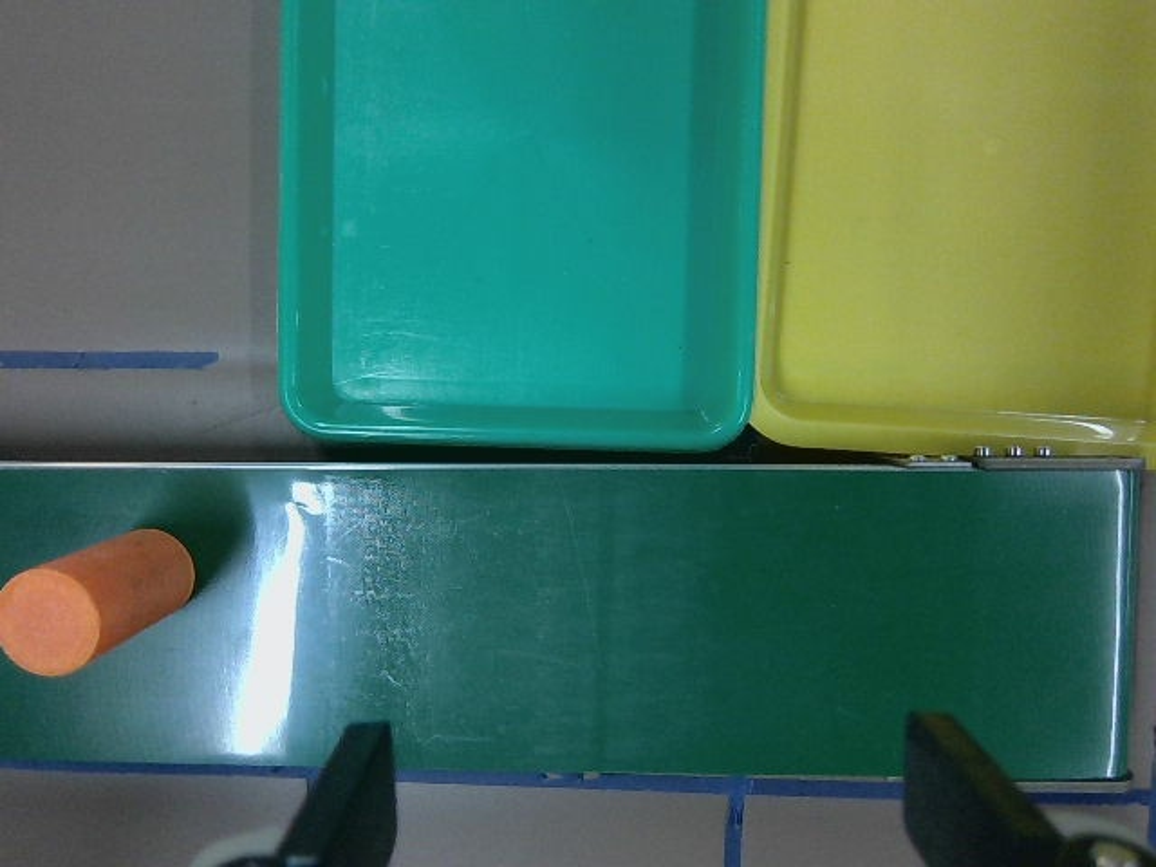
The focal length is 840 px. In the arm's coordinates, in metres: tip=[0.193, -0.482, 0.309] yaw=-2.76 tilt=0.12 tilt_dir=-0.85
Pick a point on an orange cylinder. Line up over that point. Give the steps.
Orange cylinder: pixel (82, 604)
Spot straight below the gripper: (630, 555)
Offset right in the image ~ -0.227 m
Offset up in the image ~ -0.006 m
Image right, in the arm's axes = (cos(yaw), sin(yaw)) = (cos(-2.76), sin(-2.76)) = (-0.928, -0.372)
Image up, in the arm's axes = (-sin(yaw), cos(yaw)) = (0.372, -0.928)
Move = offset right * image right + offset up * image up = -0.227 * (-0.928, -0.372) + (-0.006) * (0.372, -0.928) = (0.208, 0.090) m
Goal = tip + move = (0.193, -0.482) + (0.208, 0.090) = (0.401, -0.392) m
Length of the move = sqrt(0.208**2 + 0.090**2) = 0.227 m
Lined up before moving (within 0.02 m)? 0.227 >= 0.02, so no
